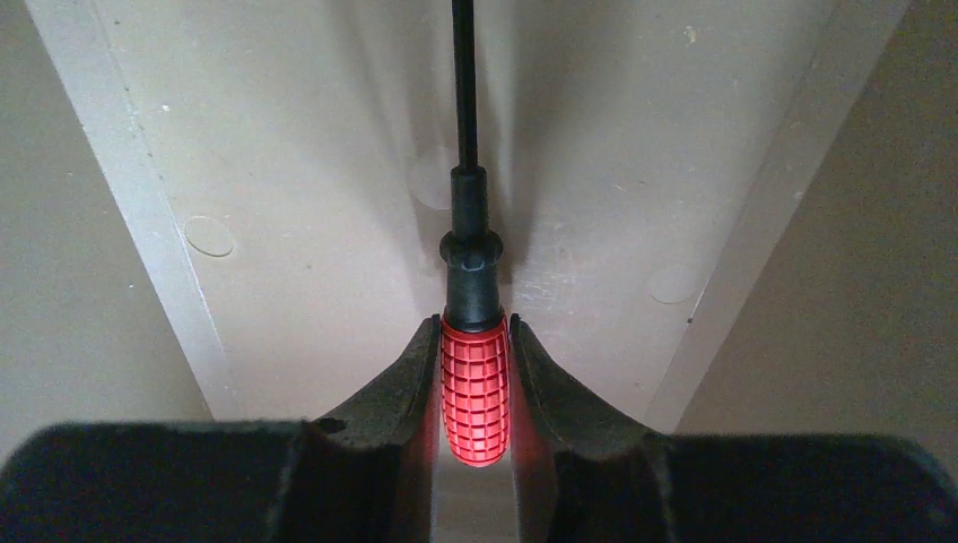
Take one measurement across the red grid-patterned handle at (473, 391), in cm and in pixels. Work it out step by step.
Physical size ≈ 1.2 cm
Opposite edges: (441, 391), (508, 391)
Apparent size = 508 − 441 = 67 px
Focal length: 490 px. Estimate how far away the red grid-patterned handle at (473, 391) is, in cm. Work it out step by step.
Distance = focal length × physical size / apparent size = 490 × 1.2 / 67 = 8.8 cm
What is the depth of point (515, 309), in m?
0.167
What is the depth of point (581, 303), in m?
0.164
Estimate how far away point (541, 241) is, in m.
0.150
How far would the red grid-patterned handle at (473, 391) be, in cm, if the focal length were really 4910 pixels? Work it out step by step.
Distance = focal length × physical size / apparent size = 4910 × 1.2 / 67 = 87.9 cm
